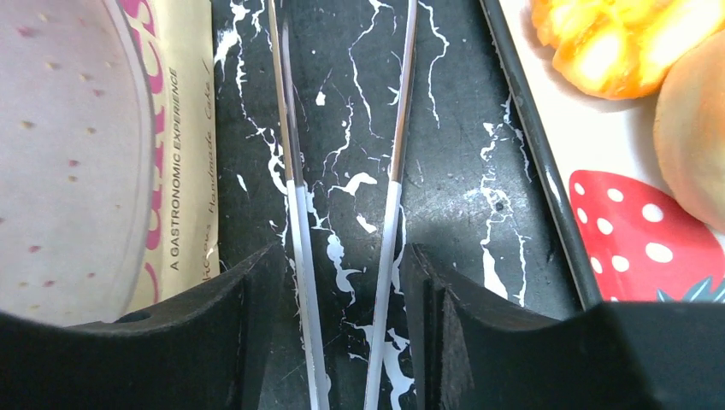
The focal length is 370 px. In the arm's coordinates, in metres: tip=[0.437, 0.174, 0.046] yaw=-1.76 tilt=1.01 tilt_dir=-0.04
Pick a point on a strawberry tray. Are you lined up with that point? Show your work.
Strawberry tray: at (645, 255)
Spot straight below the gripper: (358, 251)
Gap right in the picture ~ 0.123 m
Gap up in the picture ~ -0.002 m
Picture right, in the arm's axes = (cos(yaw), sin(yaw)) = (cos(-1.76), sin(-1.76)) = (-0.188, -0.982)
Picture up, in the arm's axes = (-sin(yaw), cos(yaw)) = (0.982, -0.188)
Move = gap right * picture right + gap up * picture up = 0.123 * (-0.188, -0.982) + (-0.002) * (0.982, -0.188) = (-0.025, -0.120) m
Target = tip + move = (0.437, 0.174) + (-0.025, -0.120) = (0.412, 0.054) m
Distance to move = sqrt((-0.025)**2 + (-0.120)**2) = 0.123 m
Lined up (within 0.02 m)? 0.123 >= 0.02, so no
